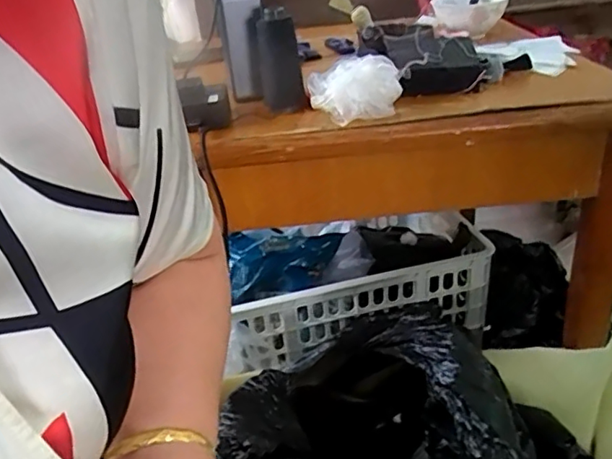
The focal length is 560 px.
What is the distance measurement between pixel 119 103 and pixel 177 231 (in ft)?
0.392

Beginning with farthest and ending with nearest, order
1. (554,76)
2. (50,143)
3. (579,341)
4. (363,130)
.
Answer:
(579,341)
(554,76)
(363,130)
(50,143)

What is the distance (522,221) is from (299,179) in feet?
3.511

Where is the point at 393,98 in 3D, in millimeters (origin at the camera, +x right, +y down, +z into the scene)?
(96, -143, 614)

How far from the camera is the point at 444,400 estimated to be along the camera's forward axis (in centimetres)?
64.7

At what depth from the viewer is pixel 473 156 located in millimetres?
621

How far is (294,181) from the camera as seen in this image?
2.062 ft

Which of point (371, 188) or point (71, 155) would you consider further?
point (371, 188)

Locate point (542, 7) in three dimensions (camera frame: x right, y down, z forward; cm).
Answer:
(50.9, -47.8, 121.1)

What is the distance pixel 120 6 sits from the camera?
0.698ft

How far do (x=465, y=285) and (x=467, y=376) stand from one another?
13.44 inches

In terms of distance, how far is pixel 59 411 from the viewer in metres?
0.209

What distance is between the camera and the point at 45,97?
187 millimetres

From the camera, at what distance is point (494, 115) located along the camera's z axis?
1.979ft

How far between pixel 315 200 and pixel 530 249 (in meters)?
0.611

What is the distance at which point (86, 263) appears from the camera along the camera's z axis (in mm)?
207

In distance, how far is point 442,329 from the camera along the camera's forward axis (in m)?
0.656

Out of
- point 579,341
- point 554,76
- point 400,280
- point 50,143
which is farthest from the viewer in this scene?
point 400,280

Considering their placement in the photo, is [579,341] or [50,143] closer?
[50,143]

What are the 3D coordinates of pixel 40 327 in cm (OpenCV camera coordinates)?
(-9.7, 3.5, 20.4)

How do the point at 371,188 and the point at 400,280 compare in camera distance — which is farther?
the point at 400,280

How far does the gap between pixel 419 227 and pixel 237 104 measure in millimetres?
599

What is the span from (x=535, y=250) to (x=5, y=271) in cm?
104.3
